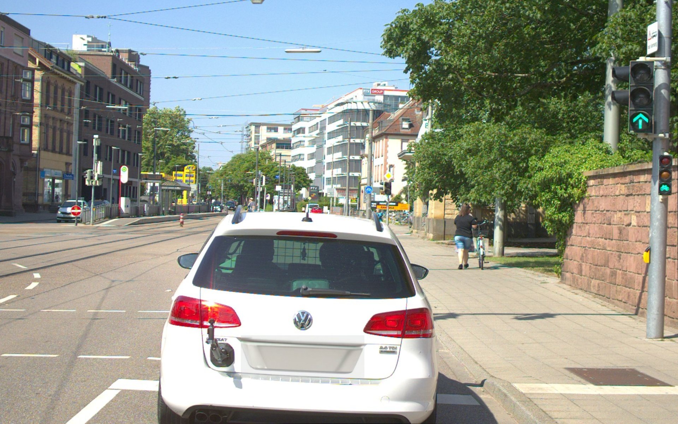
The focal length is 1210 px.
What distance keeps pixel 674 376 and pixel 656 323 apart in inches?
120

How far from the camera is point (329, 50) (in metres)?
57.2

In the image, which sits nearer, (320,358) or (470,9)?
(320,358)

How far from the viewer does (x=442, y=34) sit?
27.6 m

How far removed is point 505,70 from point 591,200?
8184mm

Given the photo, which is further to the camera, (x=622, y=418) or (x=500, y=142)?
(x=500, y=142)

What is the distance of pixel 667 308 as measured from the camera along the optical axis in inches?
623

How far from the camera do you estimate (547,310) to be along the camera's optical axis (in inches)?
693

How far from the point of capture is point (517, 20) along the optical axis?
24.4 meters

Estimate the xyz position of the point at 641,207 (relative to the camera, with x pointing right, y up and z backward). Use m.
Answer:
(4.39, 0.01, -17.43)

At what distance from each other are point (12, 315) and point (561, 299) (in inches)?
338

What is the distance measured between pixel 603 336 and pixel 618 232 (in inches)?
186

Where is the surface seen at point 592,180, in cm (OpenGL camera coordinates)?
(433, 46, -2048)

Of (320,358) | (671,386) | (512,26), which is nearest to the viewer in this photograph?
(320,358)

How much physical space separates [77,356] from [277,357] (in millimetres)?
5084

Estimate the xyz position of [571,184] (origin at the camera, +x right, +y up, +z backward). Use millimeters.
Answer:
(4124, 400, -21260)

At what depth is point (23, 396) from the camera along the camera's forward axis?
9.15 metres

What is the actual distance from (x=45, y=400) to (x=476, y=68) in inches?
675

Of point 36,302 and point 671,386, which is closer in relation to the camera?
point 671,386

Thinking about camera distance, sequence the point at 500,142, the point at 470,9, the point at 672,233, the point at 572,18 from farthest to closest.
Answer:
the point at 500,142 > the point at 470,9 > the point at 572,18 > the point at 672,233

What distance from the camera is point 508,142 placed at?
38.5 m

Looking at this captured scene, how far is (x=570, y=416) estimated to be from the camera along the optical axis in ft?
27.7

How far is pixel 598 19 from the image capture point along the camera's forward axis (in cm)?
2514
